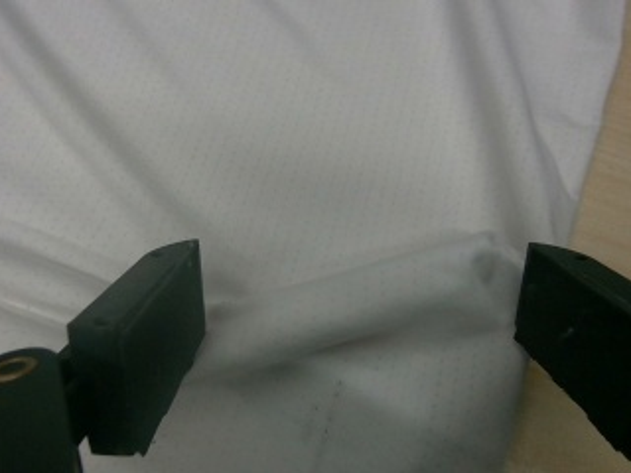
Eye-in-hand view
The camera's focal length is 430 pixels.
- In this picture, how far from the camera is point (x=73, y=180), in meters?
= 0.132
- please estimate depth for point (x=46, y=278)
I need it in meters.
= 0.124
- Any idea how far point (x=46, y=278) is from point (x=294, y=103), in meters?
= 0.092
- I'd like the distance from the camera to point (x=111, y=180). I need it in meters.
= 0.132
